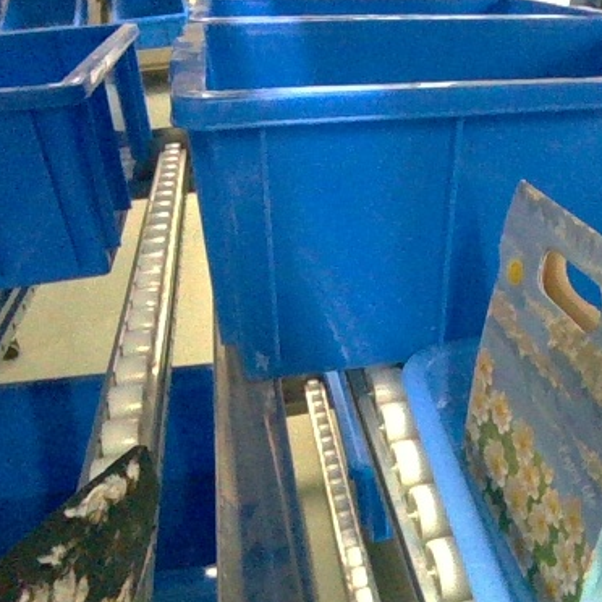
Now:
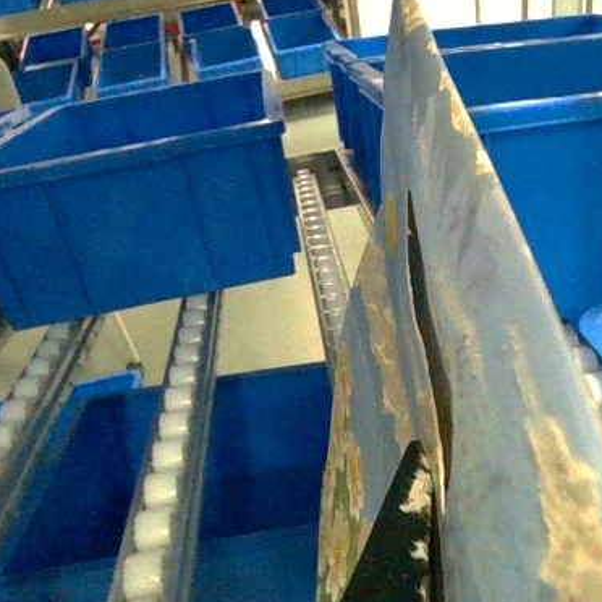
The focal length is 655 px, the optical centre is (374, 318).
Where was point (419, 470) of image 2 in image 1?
on the gripper
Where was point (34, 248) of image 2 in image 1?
out of view
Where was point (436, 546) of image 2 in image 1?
on the gripper
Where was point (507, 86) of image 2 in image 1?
[381, 66]
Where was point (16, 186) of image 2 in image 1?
out of view
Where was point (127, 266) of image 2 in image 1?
out of view
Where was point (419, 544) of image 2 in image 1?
on the gripper
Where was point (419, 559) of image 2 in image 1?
on the gripper
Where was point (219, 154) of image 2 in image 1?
out of view
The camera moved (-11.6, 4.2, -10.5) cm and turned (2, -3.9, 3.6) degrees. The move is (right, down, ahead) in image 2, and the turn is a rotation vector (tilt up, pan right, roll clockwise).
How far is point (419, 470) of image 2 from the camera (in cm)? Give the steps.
Same point in image 1: it moves with the camera, so can't triangulate
Estimated depth ≈ 9.0 cm
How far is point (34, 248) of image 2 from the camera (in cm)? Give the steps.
Same point in image 1: out of view, so can't triangulate
Estimated depth ≈ 63.9 cm
